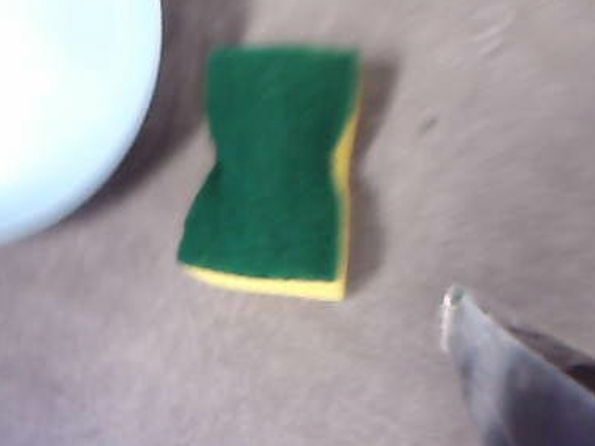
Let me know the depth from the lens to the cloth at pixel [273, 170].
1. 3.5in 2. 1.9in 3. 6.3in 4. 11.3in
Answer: 4. 11.3in
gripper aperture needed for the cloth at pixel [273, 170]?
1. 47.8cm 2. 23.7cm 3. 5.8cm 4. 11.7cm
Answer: 3. 5.8cm
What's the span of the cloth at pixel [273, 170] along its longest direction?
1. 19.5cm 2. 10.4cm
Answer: 2. 10.4cm
